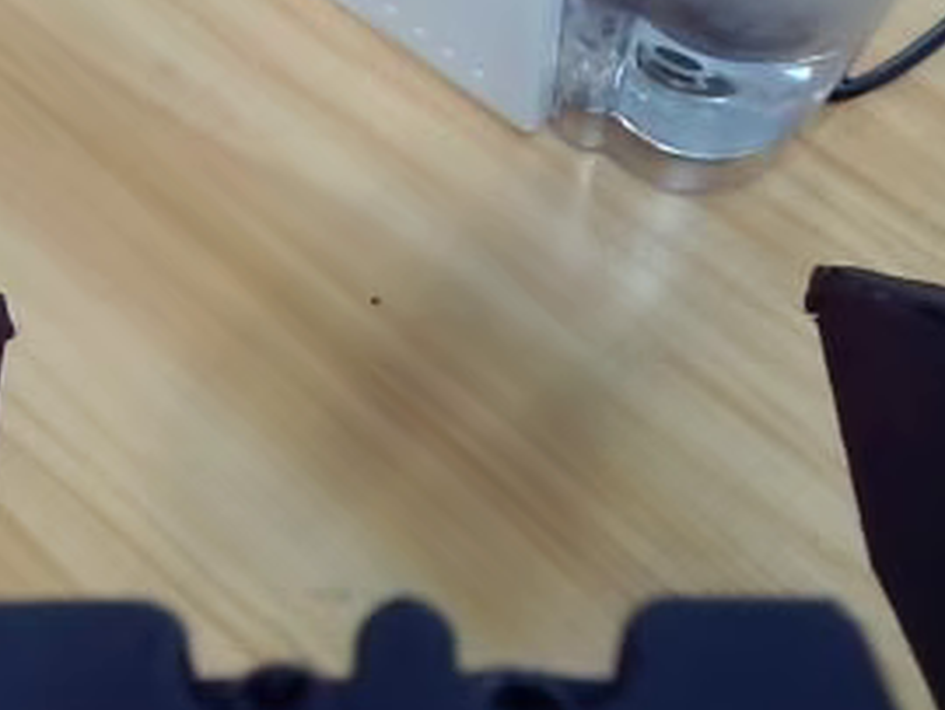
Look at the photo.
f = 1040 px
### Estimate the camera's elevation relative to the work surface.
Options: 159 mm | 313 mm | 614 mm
313 mm

